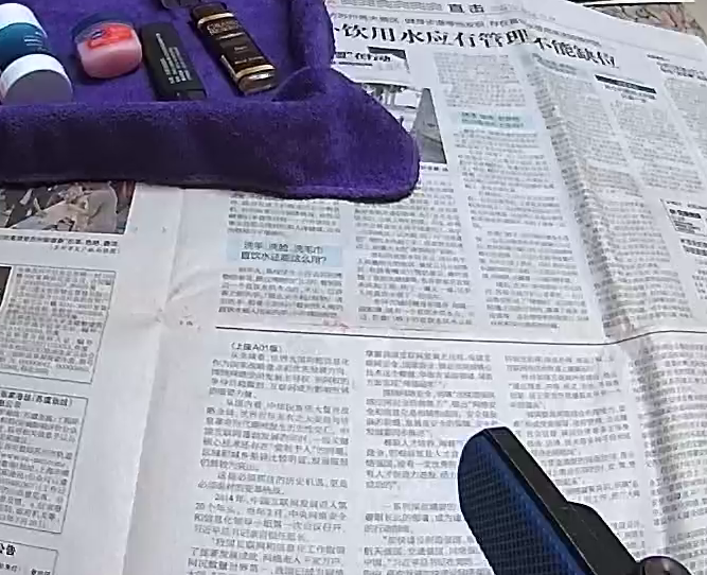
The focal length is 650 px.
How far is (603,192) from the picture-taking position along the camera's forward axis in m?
0.32

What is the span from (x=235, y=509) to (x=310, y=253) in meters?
0.11

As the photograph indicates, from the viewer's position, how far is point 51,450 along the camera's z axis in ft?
0.68

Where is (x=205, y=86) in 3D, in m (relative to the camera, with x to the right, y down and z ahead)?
(-0.074, -0.104, 0.320)

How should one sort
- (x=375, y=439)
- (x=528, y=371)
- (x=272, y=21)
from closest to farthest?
1. (x=375, y=439)
2. (x=528, y=371)
3. (x=272, y=21)

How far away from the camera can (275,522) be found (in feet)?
0.69

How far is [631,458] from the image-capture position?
0.786 feet

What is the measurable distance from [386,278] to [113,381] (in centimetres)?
11.7

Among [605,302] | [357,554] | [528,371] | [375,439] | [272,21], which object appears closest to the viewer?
[357,554]

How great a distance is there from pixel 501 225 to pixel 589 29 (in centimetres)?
21.2

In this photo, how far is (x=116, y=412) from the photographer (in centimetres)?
22.0

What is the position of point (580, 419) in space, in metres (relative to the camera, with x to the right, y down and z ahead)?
(0.093, 0.052, 0.248)

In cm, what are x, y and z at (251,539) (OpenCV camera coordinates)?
(-3.0, 8.4, 20.4)

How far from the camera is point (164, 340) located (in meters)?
0.24

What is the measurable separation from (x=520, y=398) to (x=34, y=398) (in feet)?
0.61

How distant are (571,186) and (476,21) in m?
0.14

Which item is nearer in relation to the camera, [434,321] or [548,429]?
[548,429]

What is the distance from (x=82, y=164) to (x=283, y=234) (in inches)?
3.77

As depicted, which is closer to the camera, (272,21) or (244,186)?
(244,186)

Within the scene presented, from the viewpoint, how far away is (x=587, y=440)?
0.24 m

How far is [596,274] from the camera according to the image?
289 mm

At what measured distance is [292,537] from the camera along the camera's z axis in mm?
207

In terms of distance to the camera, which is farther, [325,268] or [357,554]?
[325,268]
